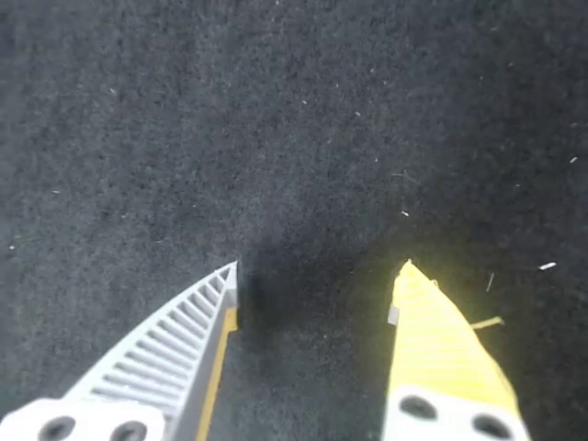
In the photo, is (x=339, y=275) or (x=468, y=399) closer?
(x=468, y=399)

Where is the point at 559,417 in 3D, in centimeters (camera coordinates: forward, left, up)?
(12.8, -8.5, -6.3)

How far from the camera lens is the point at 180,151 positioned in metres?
0.124

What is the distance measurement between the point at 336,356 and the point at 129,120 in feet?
0.309

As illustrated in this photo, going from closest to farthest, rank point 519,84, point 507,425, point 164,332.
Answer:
point 507,425 < point 164,332 < point 519,84

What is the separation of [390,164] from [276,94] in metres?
0.040

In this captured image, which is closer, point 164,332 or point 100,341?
point 164,332

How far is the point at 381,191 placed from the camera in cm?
12.4

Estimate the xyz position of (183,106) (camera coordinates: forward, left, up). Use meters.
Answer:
(0.123, 0.029, 0.032)

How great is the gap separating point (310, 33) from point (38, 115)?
8.4cm

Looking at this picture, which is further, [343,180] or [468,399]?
[343,180]

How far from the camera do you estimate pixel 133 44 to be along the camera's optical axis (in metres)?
0.123

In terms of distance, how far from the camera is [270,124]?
12.3 centimetres

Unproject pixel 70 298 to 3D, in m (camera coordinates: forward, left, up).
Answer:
(0.128, 0.065, -0.026)

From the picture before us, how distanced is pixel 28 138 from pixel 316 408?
0.391 feet

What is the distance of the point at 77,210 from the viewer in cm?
12.6

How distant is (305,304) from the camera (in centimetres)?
12.7

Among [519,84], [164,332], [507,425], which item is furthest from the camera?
[519,84]

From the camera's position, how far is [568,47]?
0.398 ft

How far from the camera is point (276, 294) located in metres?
0.127

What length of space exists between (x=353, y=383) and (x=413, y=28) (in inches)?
4.19

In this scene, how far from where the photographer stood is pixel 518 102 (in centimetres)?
12.2
